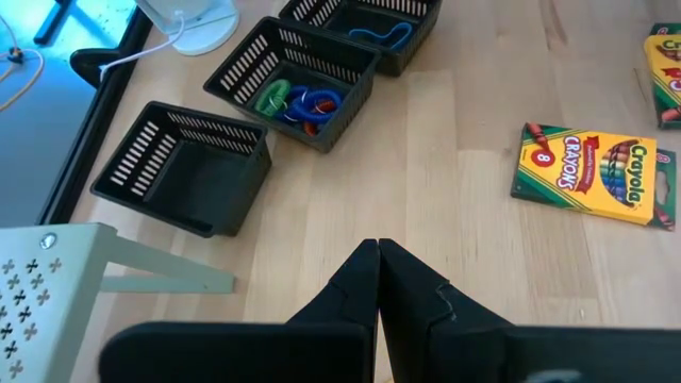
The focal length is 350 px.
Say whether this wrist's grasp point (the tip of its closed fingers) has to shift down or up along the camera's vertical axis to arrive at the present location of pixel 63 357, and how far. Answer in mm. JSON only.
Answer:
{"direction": "down", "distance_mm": 58}

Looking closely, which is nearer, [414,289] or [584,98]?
[414,289]

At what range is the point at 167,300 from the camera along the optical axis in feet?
1.068

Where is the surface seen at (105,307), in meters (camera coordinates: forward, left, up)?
(0.337, 0.235, -0.112)

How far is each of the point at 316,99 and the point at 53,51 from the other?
2578mm

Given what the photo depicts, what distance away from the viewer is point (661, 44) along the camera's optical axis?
1.023 feet

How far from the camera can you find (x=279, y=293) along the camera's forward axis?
0.305m

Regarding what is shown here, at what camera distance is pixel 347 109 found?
327 mm

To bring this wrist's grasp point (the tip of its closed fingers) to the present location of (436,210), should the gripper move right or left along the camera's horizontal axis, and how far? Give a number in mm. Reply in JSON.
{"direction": "right", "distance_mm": 72}

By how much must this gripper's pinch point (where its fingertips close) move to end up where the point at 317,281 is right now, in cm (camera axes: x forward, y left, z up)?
(19.2, 3.3, -5.7)

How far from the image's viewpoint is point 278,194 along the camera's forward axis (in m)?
0.347

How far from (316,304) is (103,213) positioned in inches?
16.42

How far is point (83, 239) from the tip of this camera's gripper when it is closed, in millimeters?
165

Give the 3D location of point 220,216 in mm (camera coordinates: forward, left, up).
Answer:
(302, 108, -19)

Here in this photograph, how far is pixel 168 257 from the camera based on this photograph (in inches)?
9.24

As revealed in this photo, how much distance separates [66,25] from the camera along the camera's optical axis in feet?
7.157

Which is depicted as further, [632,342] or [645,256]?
[645,256]

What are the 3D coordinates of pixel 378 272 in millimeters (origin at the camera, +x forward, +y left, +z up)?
(82, -8, -18)

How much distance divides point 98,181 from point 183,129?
9.8 centimetres

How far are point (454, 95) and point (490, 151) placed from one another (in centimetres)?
7.3

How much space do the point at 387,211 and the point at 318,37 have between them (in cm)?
19.3

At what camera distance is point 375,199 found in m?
0.322

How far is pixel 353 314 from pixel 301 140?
11.58 inches

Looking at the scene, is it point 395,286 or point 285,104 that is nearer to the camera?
point 395,286

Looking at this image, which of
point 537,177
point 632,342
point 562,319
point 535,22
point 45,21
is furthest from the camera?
point 45,21

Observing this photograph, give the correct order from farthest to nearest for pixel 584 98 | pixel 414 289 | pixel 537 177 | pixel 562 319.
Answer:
pixel 584 98 > pixel 537 177 > pixel 562 319 > pixel 414 289

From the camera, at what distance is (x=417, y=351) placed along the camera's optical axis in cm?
6.5
